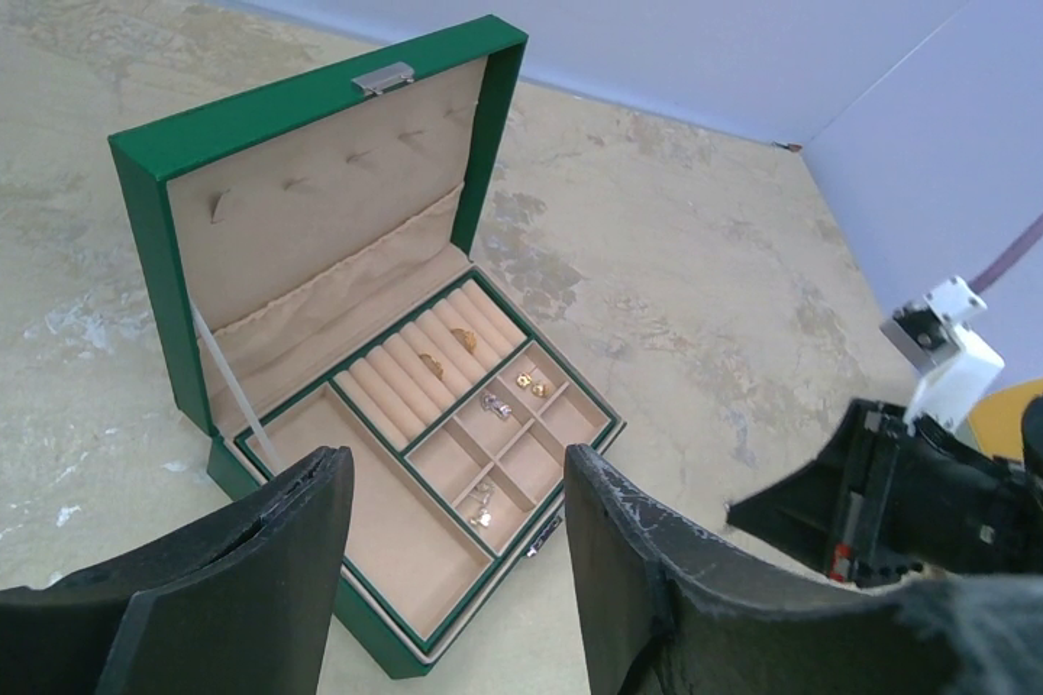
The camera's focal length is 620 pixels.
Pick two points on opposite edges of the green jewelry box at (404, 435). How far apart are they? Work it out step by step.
Physical size ≈ 29.1 cm
Endpoints: (312, 71), (457, 639)
Size in pixels = √((457 - 312)² + (639 - 71)²) = 586 px
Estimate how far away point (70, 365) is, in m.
0.375
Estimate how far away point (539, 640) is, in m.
0.420
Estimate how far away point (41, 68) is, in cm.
46.0
